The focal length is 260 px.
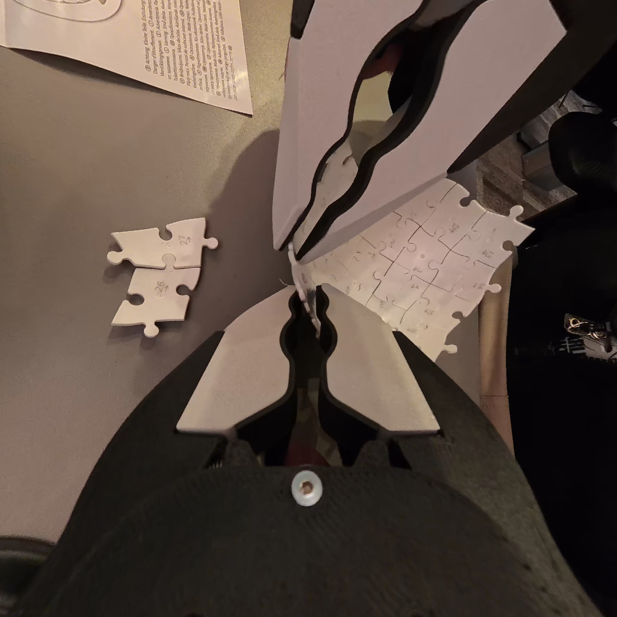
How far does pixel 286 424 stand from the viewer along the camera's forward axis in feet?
0.246

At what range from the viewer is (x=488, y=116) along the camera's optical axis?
0.080 metres

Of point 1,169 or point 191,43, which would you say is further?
point 191,43

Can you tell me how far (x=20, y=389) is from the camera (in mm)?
95

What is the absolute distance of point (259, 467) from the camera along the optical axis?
52 millimetres

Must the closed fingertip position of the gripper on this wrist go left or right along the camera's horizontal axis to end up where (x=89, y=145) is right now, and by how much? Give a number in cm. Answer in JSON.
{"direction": "left", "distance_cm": 9.8}

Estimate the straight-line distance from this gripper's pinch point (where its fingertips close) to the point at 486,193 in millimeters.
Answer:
2006

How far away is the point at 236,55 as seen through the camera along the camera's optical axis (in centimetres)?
15.7

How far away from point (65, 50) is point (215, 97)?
0.064m

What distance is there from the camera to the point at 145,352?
0.115m

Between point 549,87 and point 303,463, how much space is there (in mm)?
178

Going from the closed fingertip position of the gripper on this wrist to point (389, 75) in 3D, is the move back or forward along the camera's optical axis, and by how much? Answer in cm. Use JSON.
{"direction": "forward", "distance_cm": 7.9}

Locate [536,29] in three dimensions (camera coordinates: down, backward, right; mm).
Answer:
(-75, -70, 61)

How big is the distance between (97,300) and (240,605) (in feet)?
0.384

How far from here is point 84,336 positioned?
106mm

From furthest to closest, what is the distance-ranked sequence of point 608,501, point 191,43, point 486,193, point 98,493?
point 486,193
point 608,501
point 191,43
point 98,493

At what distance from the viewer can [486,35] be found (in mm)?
70

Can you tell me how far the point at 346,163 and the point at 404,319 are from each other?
9.7 centimetres

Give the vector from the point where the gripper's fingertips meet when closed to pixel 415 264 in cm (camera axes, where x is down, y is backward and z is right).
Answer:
(-1.7, -1.8, 6.6)

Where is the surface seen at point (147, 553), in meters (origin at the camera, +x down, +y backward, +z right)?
(0.039, -0.041, -0.026)

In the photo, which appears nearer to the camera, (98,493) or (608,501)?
(98,493)

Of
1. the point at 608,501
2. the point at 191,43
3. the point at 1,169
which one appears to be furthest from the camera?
the point at 608,501

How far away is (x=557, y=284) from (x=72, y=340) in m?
0.336

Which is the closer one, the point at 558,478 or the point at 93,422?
the point at 93,422

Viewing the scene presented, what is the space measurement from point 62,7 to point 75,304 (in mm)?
135

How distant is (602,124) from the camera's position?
0.236 metres

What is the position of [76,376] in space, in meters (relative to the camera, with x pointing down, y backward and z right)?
(0.027, -0.103, -0.092)
